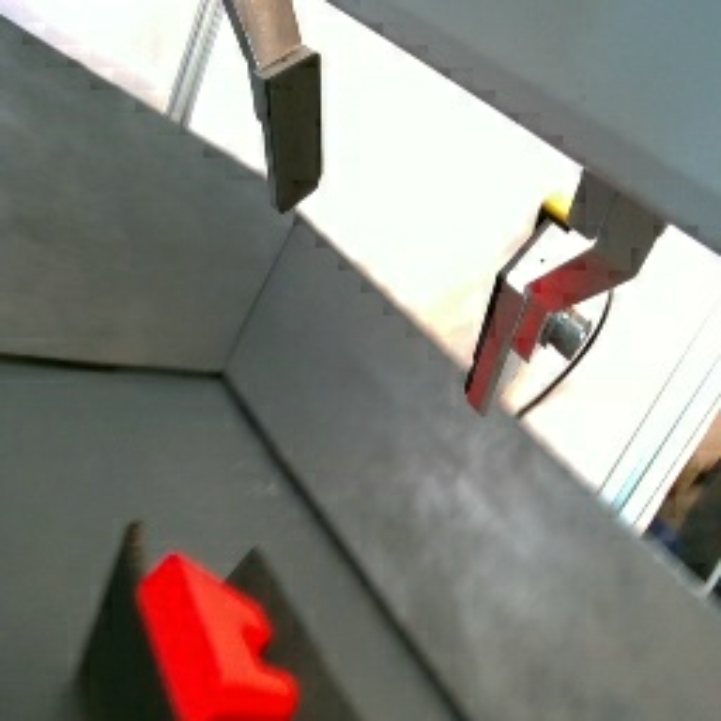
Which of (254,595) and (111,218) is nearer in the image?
(254,595)

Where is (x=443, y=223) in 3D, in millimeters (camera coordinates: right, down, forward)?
(126, -144, 607)

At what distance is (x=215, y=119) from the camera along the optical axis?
892mm

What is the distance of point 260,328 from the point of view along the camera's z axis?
0.526m

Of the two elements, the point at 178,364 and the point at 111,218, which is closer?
the point at 111,218

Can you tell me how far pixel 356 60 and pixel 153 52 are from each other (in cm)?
47.1

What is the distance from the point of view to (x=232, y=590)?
11.02 inches

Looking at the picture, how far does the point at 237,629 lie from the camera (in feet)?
0.692

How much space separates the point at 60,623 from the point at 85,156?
0.997 ft

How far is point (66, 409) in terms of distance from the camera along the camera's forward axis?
1.106 ft

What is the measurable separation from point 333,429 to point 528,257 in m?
0.364

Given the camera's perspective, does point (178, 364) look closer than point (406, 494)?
No

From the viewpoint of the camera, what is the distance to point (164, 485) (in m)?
0.340

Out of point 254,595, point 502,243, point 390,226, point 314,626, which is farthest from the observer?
point 390,226

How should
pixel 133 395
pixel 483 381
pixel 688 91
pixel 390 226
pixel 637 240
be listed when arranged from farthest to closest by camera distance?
pixel 390 226
pixel 133 395
pixel 483 381
pixel 637 240
pixel 688 91

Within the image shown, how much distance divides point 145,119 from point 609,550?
54.0cm

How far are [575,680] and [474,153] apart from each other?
1.541 ft

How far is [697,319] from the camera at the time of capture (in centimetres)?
45.8

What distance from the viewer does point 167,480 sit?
346 mm

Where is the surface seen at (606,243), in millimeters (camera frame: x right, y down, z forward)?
(51, -18, 88)

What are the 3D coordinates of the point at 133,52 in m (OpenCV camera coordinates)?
(-0.435, -0.466, 0.871)

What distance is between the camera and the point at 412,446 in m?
0.444

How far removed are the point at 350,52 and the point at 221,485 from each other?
566 mm
